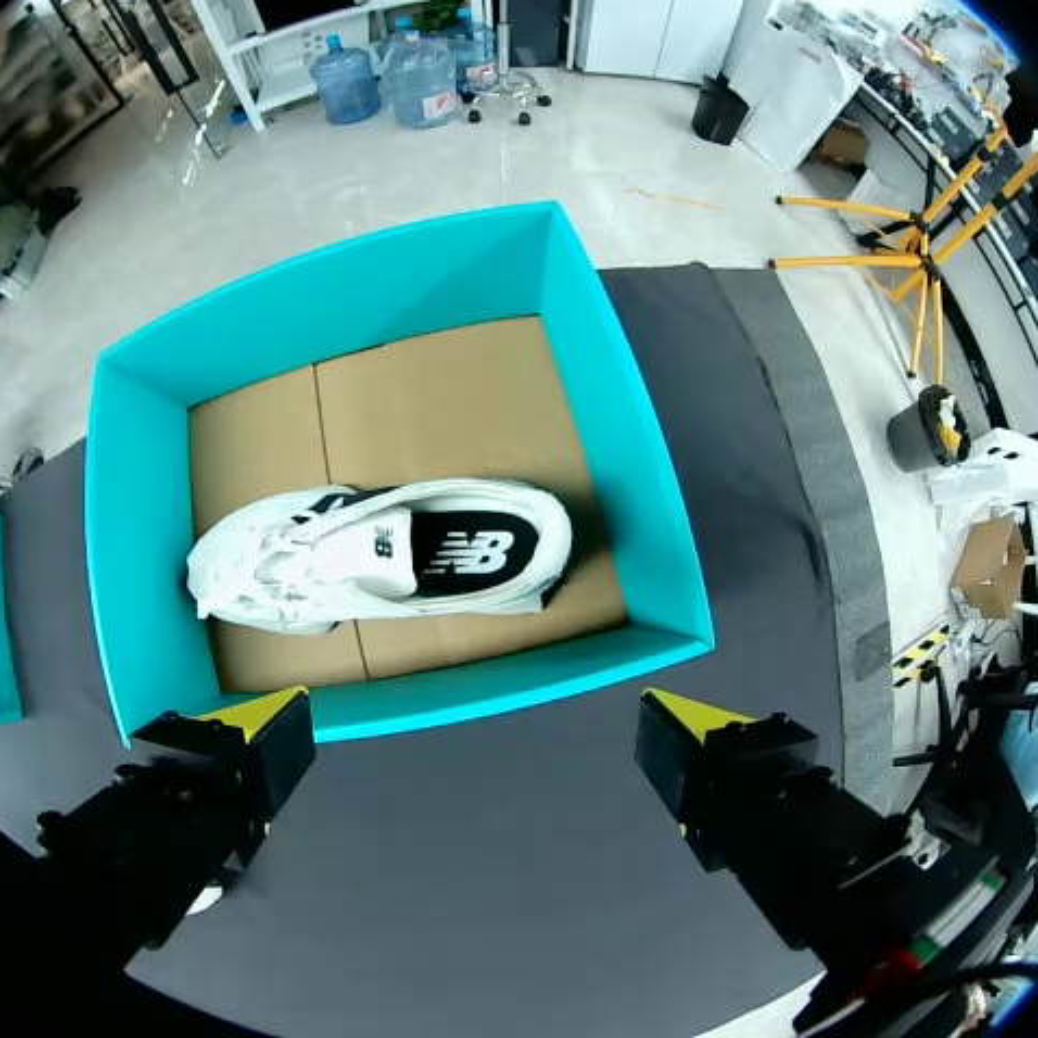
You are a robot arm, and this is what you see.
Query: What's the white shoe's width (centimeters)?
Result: About 7.5 centimeters
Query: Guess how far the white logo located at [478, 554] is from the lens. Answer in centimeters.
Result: About 30.6 centimeters
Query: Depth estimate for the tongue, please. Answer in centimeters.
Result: About 26.3 centimeters
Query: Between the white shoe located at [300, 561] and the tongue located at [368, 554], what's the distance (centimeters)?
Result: About 4.8 centimeters
